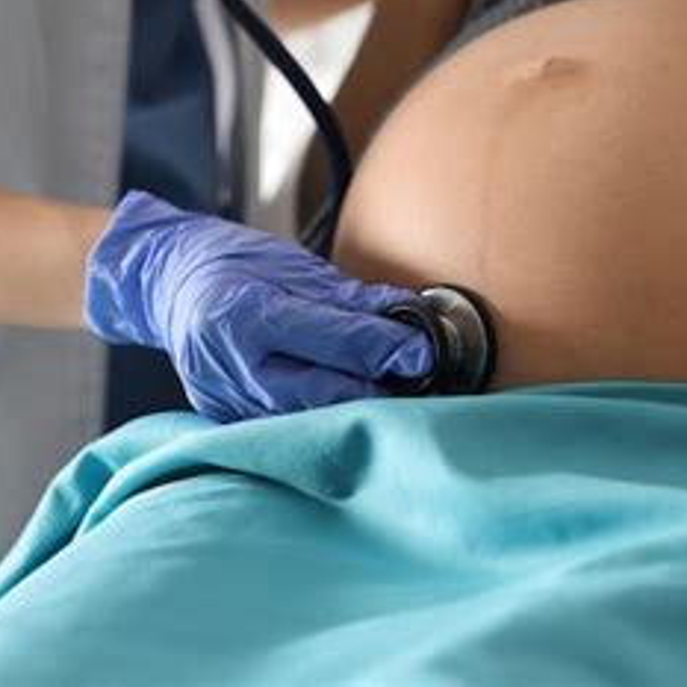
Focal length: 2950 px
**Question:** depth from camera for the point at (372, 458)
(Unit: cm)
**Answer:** Approx. 117 cm.

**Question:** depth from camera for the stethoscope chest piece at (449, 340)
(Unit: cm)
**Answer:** Approx. 124 cm.

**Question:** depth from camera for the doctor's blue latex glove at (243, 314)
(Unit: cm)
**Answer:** Approx. 121 cm.

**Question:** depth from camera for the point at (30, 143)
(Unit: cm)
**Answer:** Approx. 147 cm.

